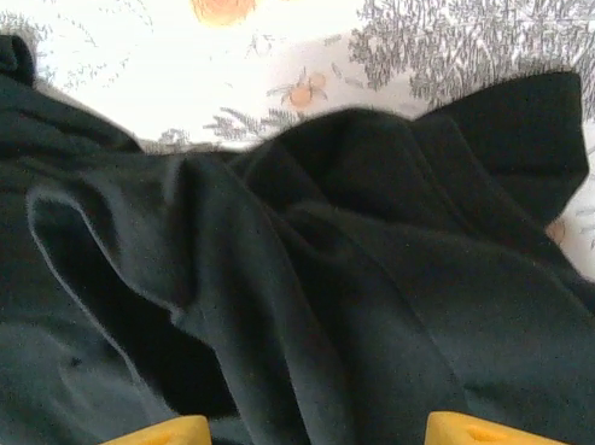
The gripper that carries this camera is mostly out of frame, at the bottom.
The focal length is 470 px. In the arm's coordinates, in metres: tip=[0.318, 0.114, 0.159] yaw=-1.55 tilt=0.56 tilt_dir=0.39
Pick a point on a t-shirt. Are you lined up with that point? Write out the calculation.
T-shirt: at (381, 269)
Where the gripper would land: (344, 398)
Offset right in the picture ≈ 0.010 m
Offset up in the picture ≈ 0.035 m
Picture right, in the arm's axes = (cos(yaw), sin(yaw)) = (cos(-1.55), sin(-1.55)) = (0.021, -1.000)
Picture up, in the arm's axes = (-sin(yaw), cos(yaw)) = (1.000, 0.021)
Move = offset right × picture right + offset up × picture up = 0.010 × (0.021, -1.000) + 0.035 × (1.000, 0.021) = (0.035, -0.009) m
Target = tip + move = (0.318, 0.114) + (0.035, -0.009) = (0.353, 0.105) m
Length of the move = √(0.035² + (-0.009)²) = 0.036 m
Lined up (within 0.02 m)? 0.036 ≥ 0.02, so no
